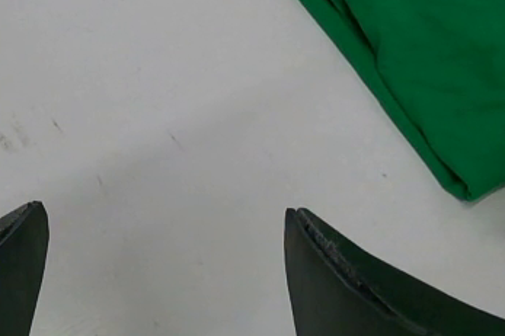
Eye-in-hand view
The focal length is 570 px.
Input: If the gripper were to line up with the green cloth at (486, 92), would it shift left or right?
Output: Right.
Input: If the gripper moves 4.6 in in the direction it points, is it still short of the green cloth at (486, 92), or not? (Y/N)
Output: Y.
